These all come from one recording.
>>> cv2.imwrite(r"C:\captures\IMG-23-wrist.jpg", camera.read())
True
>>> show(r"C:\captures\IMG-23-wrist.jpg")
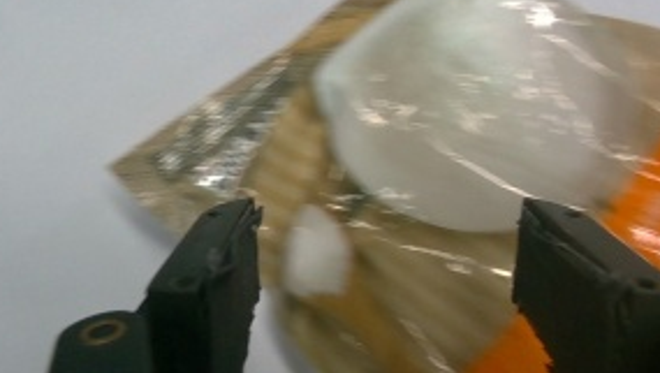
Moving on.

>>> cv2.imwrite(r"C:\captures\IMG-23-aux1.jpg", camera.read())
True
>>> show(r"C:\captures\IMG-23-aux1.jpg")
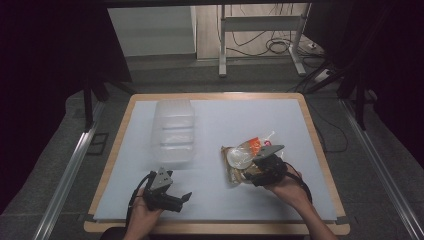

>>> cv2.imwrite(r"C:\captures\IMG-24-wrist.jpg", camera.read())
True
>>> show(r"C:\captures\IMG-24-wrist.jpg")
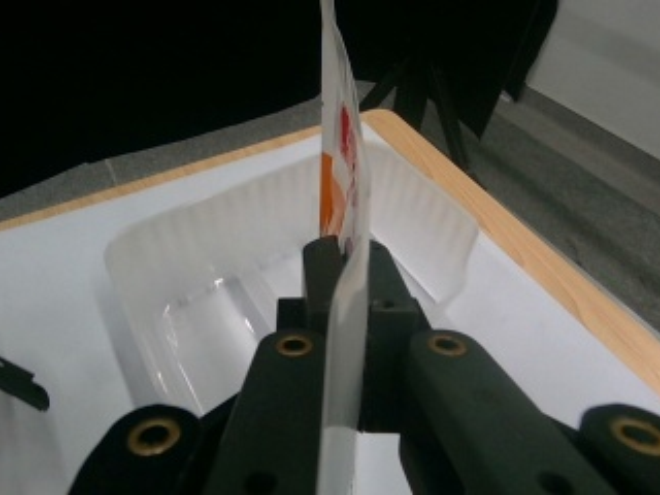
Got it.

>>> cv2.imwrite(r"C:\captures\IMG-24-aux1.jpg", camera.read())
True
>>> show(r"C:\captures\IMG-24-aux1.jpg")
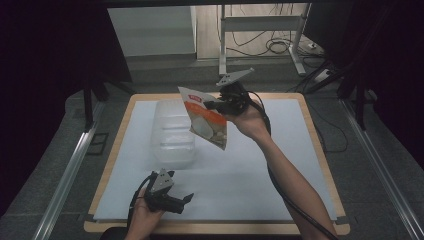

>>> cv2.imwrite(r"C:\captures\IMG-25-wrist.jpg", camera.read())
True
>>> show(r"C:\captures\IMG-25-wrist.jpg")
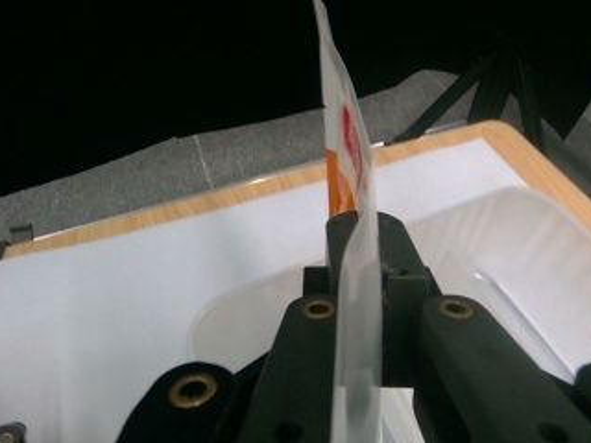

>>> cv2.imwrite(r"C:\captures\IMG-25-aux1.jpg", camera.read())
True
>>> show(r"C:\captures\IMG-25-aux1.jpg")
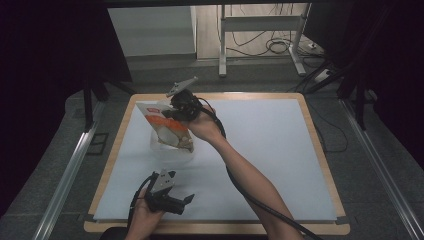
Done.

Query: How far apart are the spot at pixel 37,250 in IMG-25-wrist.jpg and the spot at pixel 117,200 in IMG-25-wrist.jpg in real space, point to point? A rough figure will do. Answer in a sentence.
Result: The distance separating the spot at pixel 37,250 in IMG-25-wrist.jpg and the spot at pixel 117,200 in IMG-25-wrist.jpg is roughly 32 inches.
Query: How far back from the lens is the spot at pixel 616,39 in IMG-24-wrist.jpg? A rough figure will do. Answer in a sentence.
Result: The distance between the lens and the spot at pixel 616,39 in IMG-24-wrist.jpg is 56 inches.
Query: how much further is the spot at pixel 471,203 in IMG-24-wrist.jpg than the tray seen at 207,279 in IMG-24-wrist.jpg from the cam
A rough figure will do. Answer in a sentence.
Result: The depth gap between the tray seen at 207,279 in IMG-24-wrist.jpg and the farther spot at pixel 471,203 in IMG-24-wrist.jpg is 5 inches.
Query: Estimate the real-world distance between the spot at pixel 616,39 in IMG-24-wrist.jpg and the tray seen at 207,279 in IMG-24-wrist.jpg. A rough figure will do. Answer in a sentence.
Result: distance from the spot at pixel 616,39 in IMG-24-wrist.jpg to the tray seen at 207,279 in IMG-24-wrist.jpg is roughly 62 inches
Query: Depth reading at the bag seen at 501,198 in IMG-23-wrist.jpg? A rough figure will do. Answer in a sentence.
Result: The distance from the camera to the bag seen at 501,198 in IMG-23-wrist.jpg is 5 inches.
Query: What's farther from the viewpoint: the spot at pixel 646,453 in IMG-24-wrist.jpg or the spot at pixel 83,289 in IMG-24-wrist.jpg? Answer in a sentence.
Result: Between the spot at pixel 646,453 in IMG-24-wrist.jpg and the spot at pixel 83,289 in IMG-24-wrist.jpg, the object deeper in the scene is the spot at pixel 83,289 in IMG-24-wrist.jpg.
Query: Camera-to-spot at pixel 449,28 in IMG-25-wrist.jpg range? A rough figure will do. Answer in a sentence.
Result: From where the picture was taken, the spot at pixel 449,28 in IMG-25-wrist.jpg is about 48 inches away.
